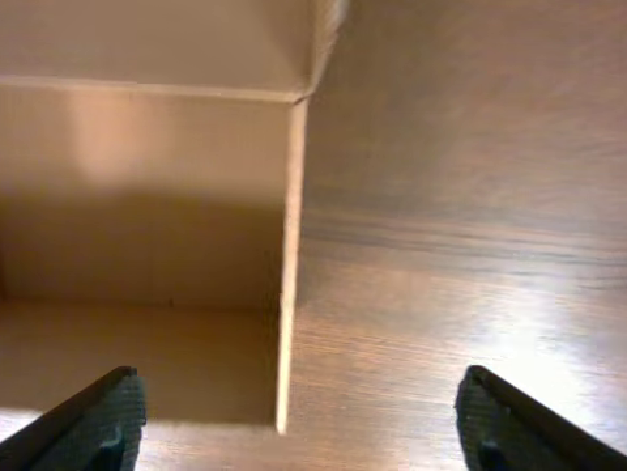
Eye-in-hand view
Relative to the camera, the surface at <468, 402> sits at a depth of 3.6 inches.
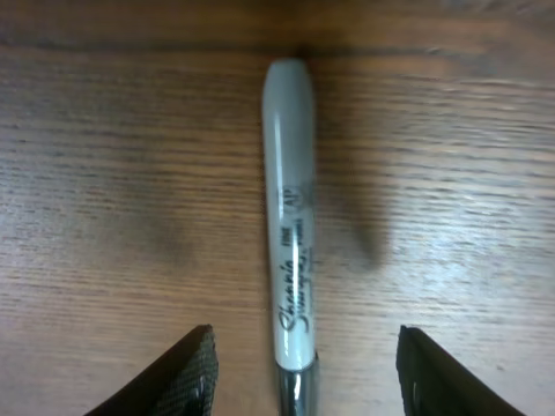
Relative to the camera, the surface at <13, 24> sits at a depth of 3.3 inches.
